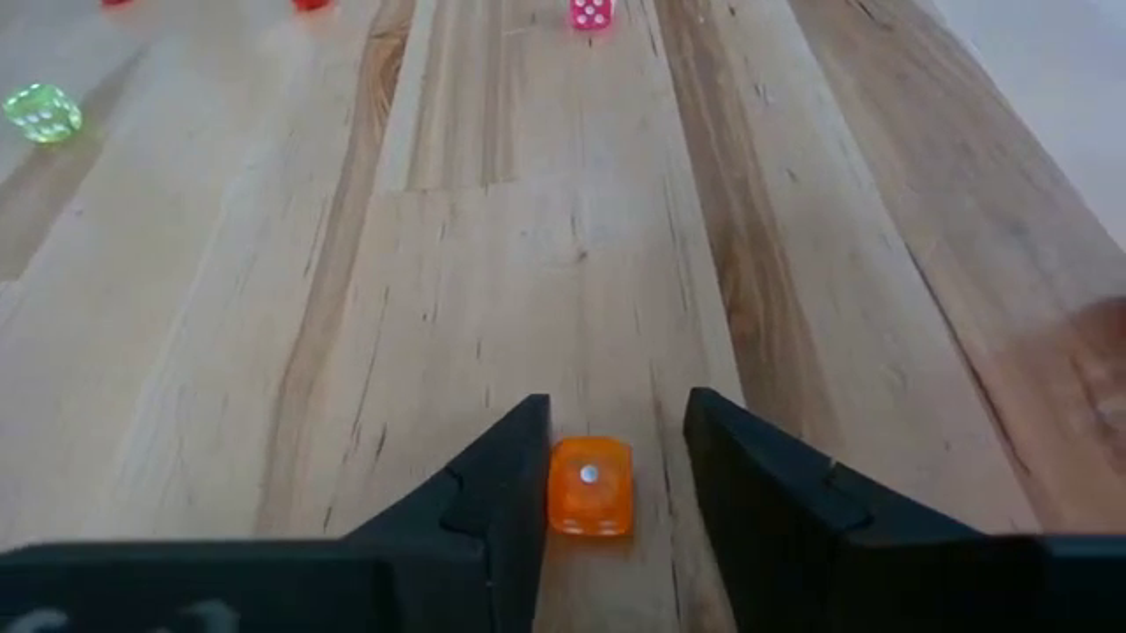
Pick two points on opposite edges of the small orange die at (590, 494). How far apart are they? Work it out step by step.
Physical span ≈ 1.7 cm
Edges: (590, 436), (590, 537)
Apparent span = 537 - 436 = 101 px
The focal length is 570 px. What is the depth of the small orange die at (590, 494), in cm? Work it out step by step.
Distance from the camera = focal length · physical span / apparent span = 570 · 1.7 / 101 = 9.6 cm
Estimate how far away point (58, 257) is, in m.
0.160
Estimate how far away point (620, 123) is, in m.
0.166
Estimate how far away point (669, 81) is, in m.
0.173
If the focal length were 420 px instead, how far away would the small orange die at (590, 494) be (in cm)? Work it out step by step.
Distance from the camera = focal length · physical span / apparent span = 420 · 1.7 / 101 = 7.1 cm
